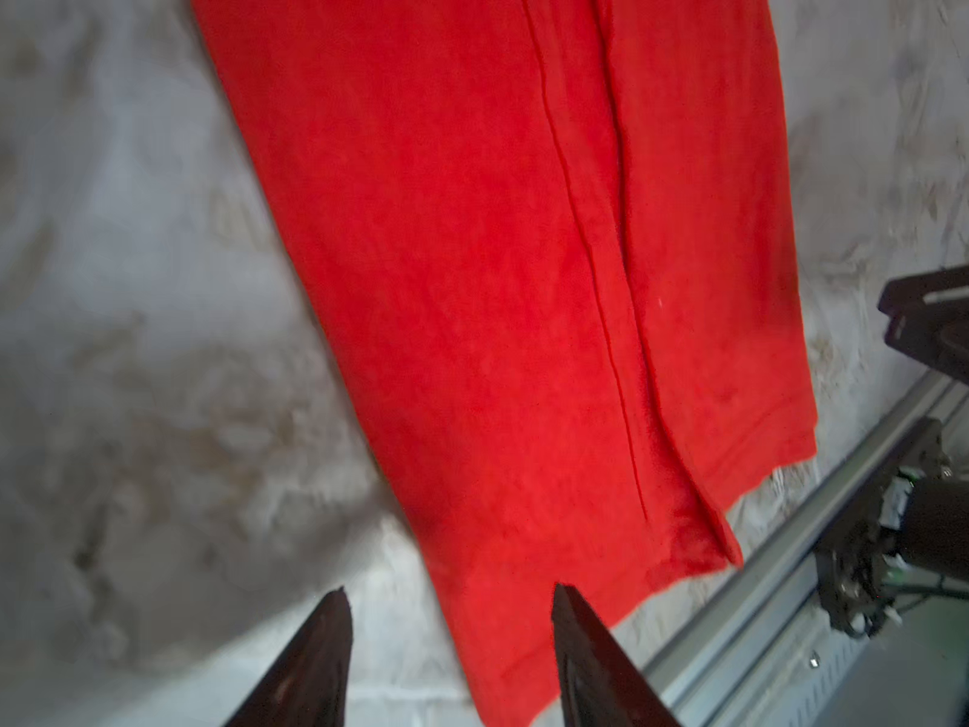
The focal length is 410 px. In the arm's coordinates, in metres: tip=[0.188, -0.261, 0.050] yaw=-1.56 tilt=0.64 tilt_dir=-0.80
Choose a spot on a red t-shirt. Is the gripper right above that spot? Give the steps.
Red t-shirt: at (478, 252)
Spot straight below the gripper: (391, 544)
Gap right in the picture ≈ 0.027 m
Gap up in the picture ≈ 0.087 m
Picture right, in the arm's axes = (cos(yaw), sin(yaw)) = (cos(-1.56), sin(-1.56)) = (0.011, -1.000)
Picture up, in the arm's axes = (-sin(yaw), cos(yaw)) = (1.000, 0.011)
Move = gap right · picture right + gap up · picture up = 0.027 · (0.011, -1.000) + 0.087 · (1.000, 0.011) = (0.087, -0.026) m
New position = tip + move = (0.188, -0.261) + (0.087, -0.026) = (0.275, -0.287) m
Length of the move = √(0.087² + (-0.026)²) = 0.091 m
Lined up (within 0.02 m)? 0.091 ≥ 0.02, so no
